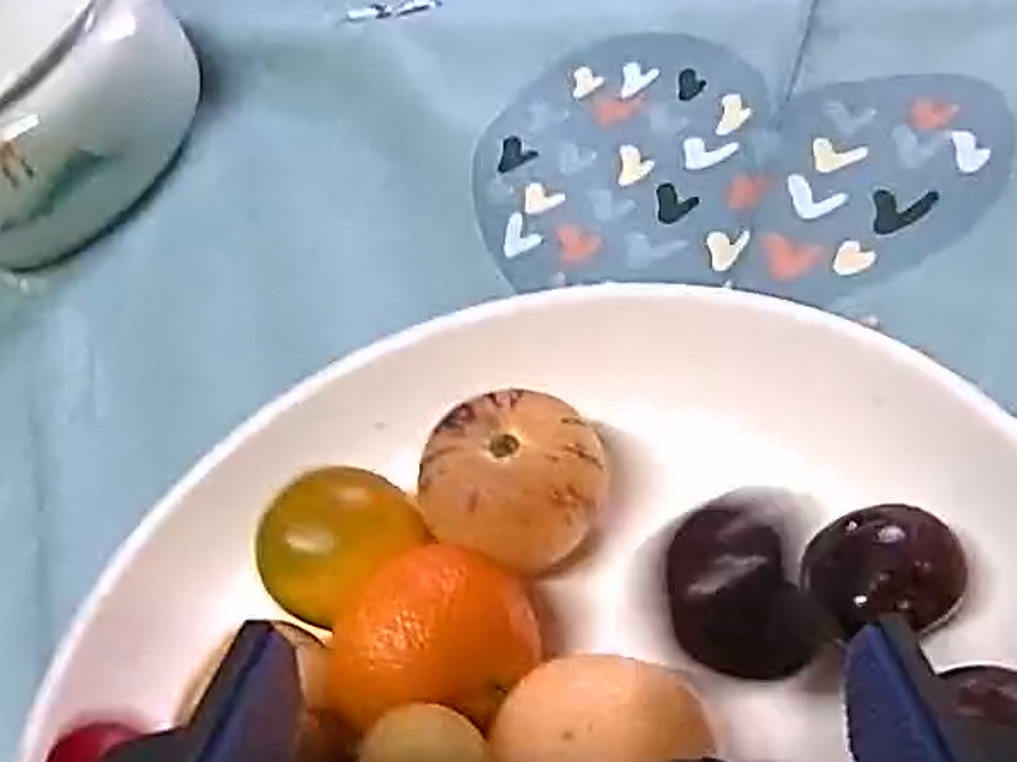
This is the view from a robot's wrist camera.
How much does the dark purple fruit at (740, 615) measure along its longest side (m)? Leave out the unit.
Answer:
0.036
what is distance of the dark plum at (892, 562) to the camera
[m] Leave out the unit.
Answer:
0.190
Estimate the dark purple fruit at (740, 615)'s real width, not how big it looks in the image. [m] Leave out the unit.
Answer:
0.025
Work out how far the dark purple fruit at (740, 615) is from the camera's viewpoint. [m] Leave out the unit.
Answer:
0.195
